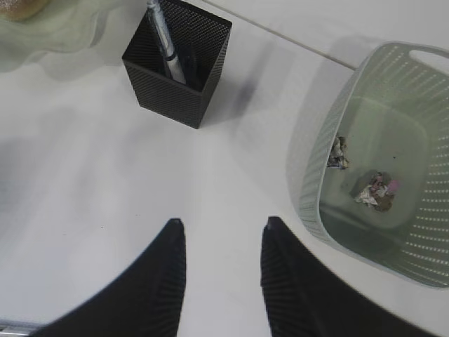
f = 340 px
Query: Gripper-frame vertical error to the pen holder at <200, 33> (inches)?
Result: It's 1.7in up.
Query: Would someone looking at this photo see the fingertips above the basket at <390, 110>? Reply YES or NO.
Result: NO.
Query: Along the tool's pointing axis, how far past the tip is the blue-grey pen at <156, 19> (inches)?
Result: 8.3in along the approach axis.
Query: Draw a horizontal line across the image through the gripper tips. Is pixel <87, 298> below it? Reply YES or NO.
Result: YES.
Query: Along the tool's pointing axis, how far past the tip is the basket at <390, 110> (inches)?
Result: 11.5in along the approach axis.
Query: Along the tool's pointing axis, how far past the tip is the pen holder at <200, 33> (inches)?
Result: 9.8in along the approach axis.
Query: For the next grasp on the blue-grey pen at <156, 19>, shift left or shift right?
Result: Easy: left.
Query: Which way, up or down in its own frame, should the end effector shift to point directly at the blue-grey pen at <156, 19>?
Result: It's up.
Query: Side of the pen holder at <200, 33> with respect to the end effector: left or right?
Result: Confirmed: left.
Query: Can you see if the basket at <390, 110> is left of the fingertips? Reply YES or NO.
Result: NO
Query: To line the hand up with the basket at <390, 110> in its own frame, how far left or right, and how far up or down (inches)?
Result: Move the gripper 8.1in right and 1.9in down.
